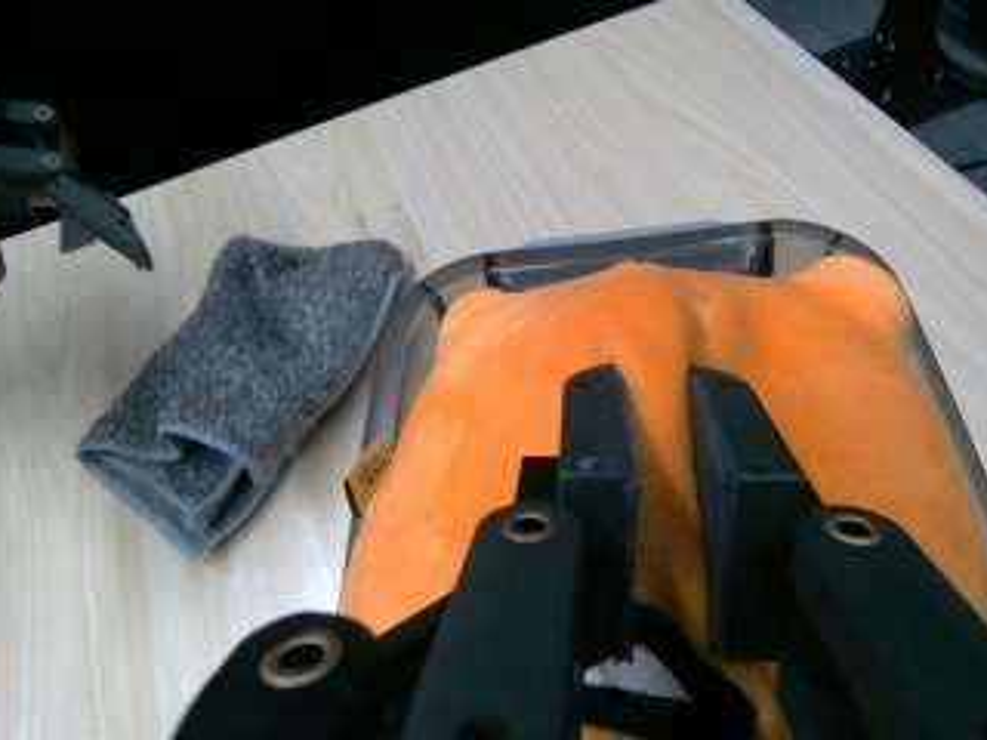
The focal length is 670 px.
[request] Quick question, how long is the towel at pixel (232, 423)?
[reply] about 17.2 cm
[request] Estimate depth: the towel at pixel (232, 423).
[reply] about 29.0 cm
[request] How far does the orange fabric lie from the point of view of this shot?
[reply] about 10.9 cm
